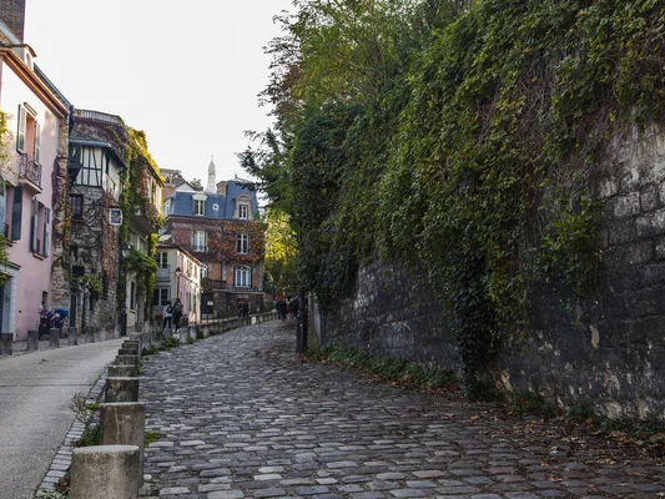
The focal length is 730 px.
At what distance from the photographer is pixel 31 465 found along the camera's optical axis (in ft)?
17.4

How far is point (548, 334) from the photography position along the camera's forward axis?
289 inches

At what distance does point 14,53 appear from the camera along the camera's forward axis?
2498cm

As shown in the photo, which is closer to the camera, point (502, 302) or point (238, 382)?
point (502, 302)

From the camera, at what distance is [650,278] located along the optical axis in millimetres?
5810

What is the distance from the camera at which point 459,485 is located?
477 centimetres

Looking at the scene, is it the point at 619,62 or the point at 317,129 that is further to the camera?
the point at 317,129

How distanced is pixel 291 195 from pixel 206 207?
5424 centimetres

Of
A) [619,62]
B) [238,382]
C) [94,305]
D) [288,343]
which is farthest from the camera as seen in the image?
[94,305]

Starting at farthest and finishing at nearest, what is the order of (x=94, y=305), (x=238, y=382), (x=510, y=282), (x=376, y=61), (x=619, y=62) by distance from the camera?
(x=94, y=305) > (x=376, y=61) > (x=238, y=382) > (x=510, y=282) > (x=619, y=62)

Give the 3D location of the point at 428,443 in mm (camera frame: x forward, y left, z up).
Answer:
(6232, -824, -1663)

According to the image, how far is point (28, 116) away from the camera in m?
26.0

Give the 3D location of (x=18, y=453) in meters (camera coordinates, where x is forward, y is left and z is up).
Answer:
(5.75, 2.46, -1.60)

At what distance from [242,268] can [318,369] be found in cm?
5677

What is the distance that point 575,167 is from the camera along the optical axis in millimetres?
6707

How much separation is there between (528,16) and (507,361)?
12.3 feet

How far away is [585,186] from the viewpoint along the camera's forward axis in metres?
6.52

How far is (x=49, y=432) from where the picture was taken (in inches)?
265

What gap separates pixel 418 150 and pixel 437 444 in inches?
181

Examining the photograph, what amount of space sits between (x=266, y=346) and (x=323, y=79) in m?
8.96

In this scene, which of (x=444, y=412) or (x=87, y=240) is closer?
(x=444, y=412)

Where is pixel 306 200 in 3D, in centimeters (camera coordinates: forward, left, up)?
(1637, 59, 111)

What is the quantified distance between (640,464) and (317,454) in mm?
2412
